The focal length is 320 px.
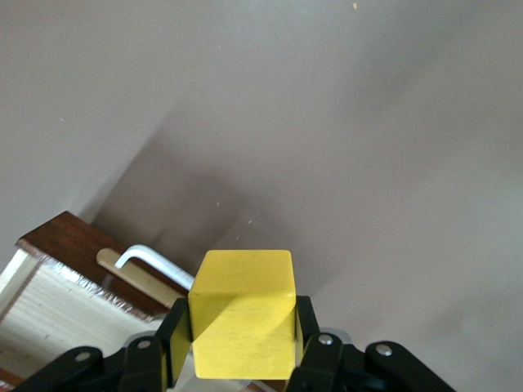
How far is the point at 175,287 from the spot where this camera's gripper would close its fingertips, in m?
0.228

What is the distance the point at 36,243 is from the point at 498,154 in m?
0.578

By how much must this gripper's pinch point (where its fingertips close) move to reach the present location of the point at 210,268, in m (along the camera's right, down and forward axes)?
(-0.017, -0.022, 0.002)

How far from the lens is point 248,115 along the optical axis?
1.395 ft

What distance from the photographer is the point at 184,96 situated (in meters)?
0.415

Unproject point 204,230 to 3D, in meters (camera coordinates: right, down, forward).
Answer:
(-0.090, 0.050, 0.478)

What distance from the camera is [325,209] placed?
473 millimetres

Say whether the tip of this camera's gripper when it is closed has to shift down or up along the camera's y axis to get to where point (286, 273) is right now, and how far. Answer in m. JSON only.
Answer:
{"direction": "up", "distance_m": 0.021}

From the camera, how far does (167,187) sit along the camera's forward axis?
1.493 feet

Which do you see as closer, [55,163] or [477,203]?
[55,163]

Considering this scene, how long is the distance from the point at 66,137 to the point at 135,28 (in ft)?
0.571

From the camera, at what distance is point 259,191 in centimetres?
46.1

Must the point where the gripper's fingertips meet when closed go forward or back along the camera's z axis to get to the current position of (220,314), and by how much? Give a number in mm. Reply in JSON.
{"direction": "back", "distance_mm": 20}

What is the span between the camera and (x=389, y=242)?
495 mm

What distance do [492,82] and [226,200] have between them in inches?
15.62

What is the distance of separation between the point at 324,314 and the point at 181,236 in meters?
0.274

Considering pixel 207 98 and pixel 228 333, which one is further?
pixel 207 98

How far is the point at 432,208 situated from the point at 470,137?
11.3cm

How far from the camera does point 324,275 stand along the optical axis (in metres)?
0.511

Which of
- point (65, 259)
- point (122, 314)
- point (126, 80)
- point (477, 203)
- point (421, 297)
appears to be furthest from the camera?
point (421, 297)

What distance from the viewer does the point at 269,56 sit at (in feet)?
1.319

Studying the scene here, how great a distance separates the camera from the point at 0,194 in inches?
17.73

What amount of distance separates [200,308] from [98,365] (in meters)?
0.047

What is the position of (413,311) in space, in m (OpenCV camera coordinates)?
(0.258, 0.197, 0.541)

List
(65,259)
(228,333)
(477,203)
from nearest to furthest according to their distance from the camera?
(228,333), (65,259), (477,203)

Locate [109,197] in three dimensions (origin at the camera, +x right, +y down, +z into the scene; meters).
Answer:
(-0.224, 0.001, 0.457)

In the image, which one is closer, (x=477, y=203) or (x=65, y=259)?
(x=65, y=259)
